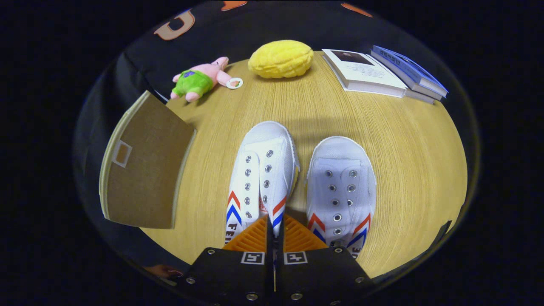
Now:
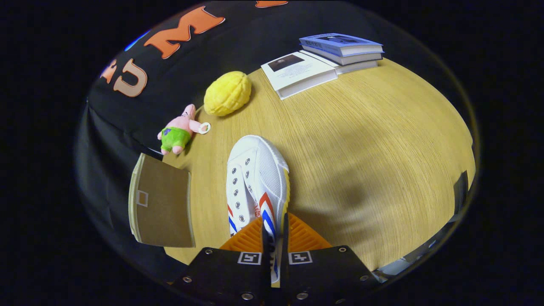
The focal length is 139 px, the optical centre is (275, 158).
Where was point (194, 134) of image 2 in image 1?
[217, 86]
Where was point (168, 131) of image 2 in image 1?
[190, 73]
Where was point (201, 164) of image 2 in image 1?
[217, 123]
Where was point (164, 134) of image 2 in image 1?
[183, 77]
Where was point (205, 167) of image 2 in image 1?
[222, 129]
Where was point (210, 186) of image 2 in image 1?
[223, 156]
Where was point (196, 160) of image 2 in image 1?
[211, 117]
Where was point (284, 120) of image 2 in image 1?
[347, 112]
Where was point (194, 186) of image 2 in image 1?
[197, 150]
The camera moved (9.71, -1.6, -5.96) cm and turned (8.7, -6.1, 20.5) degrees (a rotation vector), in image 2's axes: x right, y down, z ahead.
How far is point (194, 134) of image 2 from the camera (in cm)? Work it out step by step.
Same point in image 1: (217, 86)
Lens distortion: too large to triangulate
Depth by eye ~ 47.7 cm
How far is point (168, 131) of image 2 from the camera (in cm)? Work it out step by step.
Same point in image 1: (190, 73)
Lens distortion: too large to triangulate
Depth by eye ~ 38.9 cm
